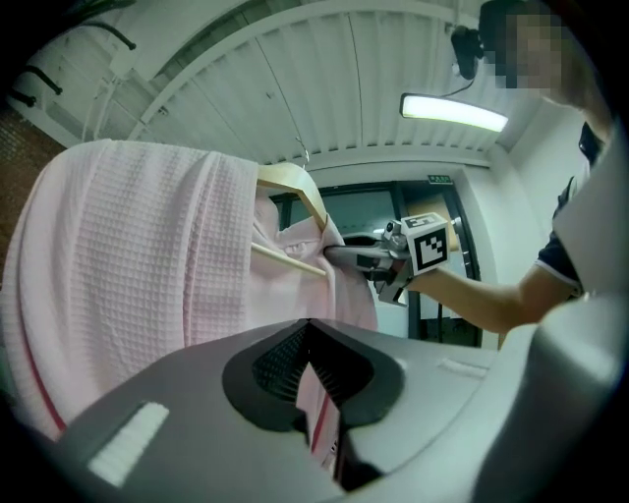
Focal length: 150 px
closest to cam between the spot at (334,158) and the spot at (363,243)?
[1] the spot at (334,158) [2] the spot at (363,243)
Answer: 2
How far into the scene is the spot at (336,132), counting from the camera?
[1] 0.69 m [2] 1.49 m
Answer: 2
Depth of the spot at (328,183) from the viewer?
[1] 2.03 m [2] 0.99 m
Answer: 1
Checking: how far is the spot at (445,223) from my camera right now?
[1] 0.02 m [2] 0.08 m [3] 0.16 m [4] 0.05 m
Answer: 3
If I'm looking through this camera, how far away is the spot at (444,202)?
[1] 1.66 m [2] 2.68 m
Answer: 1
